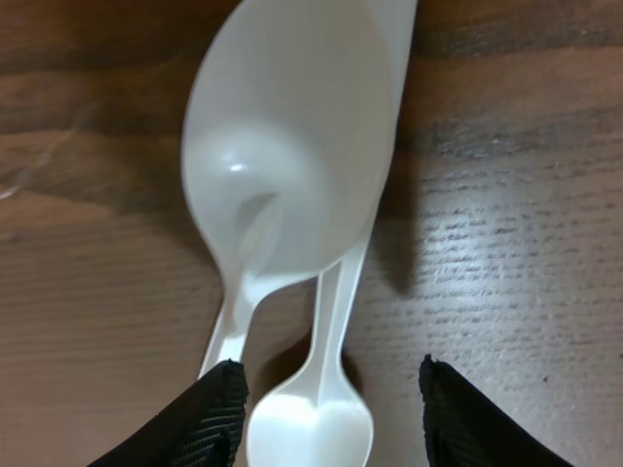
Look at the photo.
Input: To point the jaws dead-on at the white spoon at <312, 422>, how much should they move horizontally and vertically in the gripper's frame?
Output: 0.3 cm to the left, 3.0 cm down
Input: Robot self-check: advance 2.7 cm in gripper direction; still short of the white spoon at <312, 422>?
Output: no
